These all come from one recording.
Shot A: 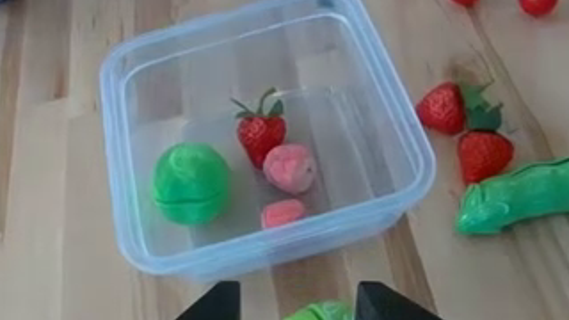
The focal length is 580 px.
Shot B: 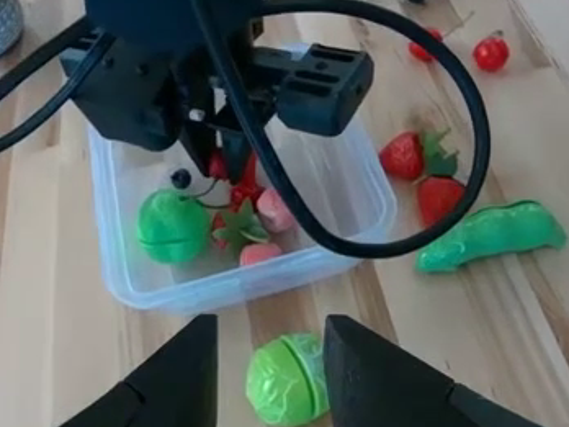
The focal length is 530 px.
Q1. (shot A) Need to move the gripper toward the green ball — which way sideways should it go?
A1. left

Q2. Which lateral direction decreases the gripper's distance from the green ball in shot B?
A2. left

